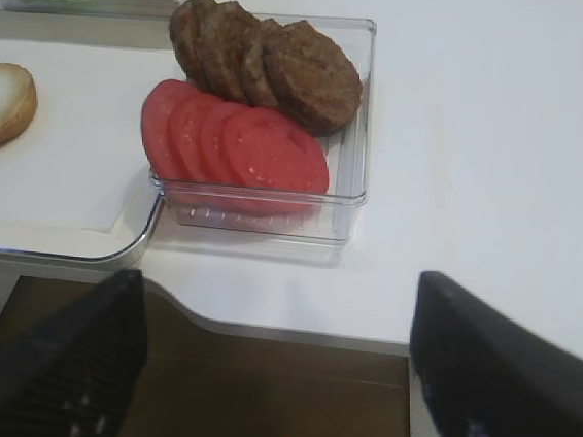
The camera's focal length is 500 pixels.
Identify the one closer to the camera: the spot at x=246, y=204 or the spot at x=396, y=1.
The spot at x=246, y=204.

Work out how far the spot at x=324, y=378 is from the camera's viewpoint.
45.1 inches.

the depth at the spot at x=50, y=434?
3.0 inches.

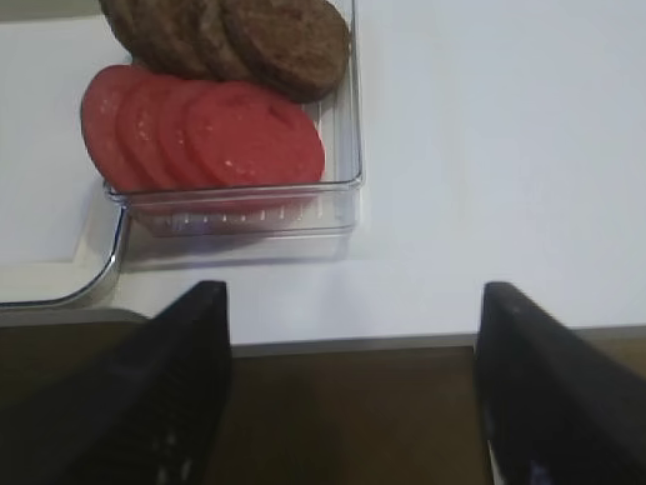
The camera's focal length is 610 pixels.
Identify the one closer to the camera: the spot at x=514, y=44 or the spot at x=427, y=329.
The spot at x=427, y=329.

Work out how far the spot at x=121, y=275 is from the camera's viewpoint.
13.7 inches.

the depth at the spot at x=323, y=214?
13.6 inches.

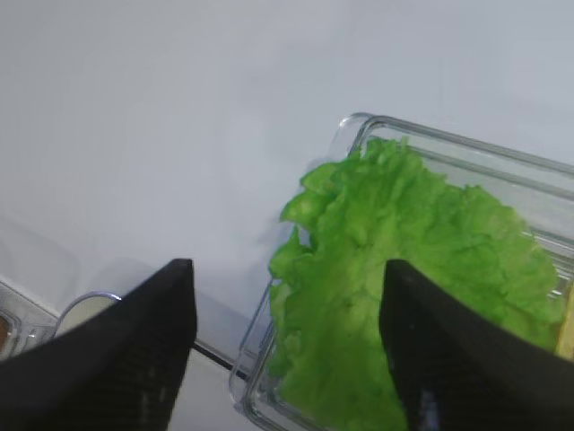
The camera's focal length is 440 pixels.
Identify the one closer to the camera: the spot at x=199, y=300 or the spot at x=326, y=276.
The spot at x=326, y=276.

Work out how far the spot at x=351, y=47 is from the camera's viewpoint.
11.2 inches.

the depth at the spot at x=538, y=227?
7.6 inches.

